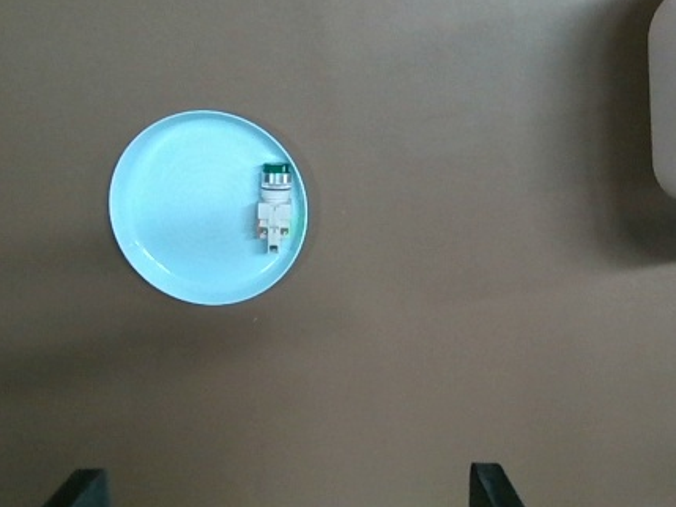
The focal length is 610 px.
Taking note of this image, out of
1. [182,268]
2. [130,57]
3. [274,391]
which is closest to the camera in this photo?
[130,57]

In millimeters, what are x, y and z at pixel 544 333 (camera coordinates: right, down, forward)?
(209, 80, 621)

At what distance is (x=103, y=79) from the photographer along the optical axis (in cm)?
54.9

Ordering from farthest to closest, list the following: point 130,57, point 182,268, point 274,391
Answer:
point 274,391
point 182,268
point 130,57

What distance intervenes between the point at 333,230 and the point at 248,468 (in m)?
0.282

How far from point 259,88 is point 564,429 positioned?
0.470m

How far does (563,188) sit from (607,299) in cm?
12.6

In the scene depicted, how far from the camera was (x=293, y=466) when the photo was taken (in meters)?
0.663

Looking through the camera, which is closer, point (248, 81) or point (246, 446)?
point (248, 81)

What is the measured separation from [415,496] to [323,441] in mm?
122

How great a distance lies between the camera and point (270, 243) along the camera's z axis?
556 millimetres

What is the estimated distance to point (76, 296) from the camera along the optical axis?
1.991 ft

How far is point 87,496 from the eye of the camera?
0.136 meters

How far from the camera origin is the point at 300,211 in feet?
1.881

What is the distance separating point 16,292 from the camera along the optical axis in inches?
23.81

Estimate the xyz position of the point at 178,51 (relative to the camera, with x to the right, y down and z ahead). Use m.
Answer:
(-0.143, -0.182, 0.542)

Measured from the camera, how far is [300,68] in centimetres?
54.8

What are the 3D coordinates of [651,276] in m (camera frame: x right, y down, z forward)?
(0.310, 0.022, 0.605)

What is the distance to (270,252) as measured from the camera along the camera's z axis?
589 millimetres

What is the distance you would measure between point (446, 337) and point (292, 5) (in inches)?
13.78

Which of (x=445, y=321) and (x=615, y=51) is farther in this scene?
(x=445, y=321)

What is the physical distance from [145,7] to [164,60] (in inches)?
1.87

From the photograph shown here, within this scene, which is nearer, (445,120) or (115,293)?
(445,120)
